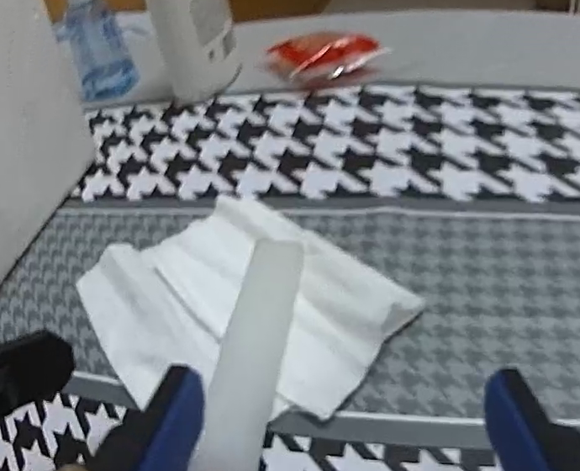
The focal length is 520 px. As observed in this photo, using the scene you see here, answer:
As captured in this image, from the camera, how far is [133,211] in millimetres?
280

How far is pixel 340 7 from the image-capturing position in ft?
9.114

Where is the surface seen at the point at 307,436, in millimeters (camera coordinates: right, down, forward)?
(5, 67, 163)

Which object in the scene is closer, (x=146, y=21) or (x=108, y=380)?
(x=108, y=380)

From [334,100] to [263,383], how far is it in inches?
8.34

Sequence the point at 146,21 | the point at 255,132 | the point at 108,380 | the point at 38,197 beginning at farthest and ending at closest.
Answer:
the point at 146,21 > the point at 255,132 > the point at 38,197 > the point at 108,380

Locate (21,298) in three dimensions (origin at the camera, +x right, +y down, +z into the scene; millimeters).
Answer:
(-142, 32, 244)

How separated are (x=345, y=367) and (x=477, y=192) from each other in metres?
0.117

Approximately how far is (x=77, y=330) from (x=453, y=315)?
0.164 metres

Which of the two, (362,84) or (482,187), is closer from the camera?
(482,187)

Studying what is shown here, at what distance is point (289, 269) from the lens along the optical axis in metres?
0.208

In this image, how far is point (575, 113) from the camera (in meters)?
0.273

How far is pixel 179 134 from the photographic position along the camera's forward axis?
0.337m

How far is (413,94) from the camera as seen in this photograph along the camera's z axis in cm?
31.8

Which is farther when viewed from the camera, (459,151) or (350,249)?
(459,151)

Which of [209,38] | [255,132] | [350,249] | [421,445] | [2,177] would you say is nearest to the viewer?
[421,445]

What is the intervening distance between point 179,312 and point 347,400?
8.2cm

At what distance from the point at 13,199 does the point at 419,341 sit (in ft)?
0.746

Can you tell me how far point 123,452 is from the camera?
83mm

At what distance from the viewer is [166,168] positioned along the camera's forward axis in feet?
1.004

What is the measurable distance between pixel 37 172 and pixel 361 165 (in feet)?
0.619

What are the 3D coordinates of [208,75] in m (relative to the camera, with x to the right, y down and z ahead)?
(-0.060, -0.114, 0.355)

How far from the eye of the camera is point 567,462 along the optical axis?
2.89 inches
